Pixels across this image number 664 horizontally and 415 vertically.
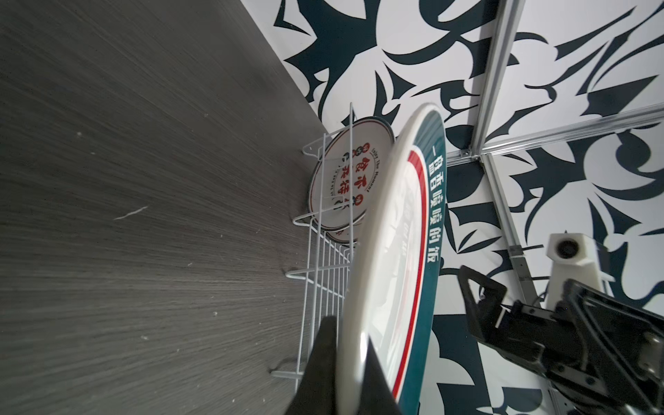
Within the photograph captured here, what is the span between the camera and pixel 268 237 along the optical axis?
326 mm

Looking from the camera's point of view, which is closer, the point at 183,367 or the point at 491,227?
the point at 183,367

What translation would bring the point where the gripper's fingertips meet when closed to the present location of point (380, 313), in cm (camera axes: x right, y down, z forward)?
(2.9, 2.3, 6.4)

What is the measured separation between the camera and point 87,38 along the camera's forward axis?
0.17 meters

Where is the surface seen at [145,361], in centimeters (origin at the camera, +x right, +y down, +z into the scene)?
(-14.0, 11.0, 16.8)

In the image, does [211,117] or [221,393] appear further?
[211,117]

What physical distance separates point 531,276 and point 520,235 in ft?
0.37

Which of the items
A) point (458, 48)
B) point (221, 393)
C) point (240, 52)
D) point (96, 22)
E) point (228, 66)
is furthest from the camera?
point (458, 48)

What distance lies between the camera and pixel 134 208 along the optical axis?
17.6cm

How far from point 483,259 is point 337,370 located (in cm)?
80.2

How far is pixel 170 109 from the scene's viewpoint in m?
0.22

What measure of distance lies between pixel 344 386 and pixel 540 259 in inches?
32.91

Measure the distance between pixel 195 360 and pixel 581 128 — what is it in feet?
3.49

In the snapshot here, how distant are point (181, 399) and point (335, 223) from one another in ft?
0.82

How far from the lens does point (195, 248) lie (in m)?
0.22

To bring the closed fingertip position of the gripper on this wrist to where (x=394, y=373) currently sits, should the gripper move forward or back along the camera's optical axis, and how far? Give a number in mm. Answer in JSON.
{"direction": "forward", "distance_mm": 73}

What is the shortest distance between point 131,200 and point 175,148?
61mm

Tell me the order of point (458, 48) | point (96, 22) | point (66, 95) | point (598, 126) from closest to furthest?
point (66, 95)
point (96, 22)
point (458, 48)
point (598, 126)

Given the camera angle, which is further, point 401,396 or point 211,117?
point 211,117

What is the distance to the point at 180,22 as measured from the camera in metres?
0.24

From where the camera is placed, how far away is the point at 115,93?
0.578 feet

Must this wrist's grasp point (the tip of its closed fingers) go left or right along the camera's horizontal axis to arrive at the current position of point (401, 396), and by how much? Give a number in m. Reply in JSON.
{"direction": "right", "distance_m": 0.047}

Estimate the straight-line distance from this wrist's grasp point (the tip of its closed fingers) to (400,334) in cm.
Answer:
11.1

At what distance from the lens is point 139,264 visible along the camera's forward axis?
17.4 cm

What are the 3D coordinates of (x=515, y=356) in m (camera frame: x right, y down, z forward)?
(0.174, 0.144, 0.228)

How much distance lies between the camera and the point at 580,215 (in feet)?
2.19

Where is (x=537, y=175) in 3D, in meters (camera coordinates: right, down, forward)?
(0.632, -0.072, 0.736)
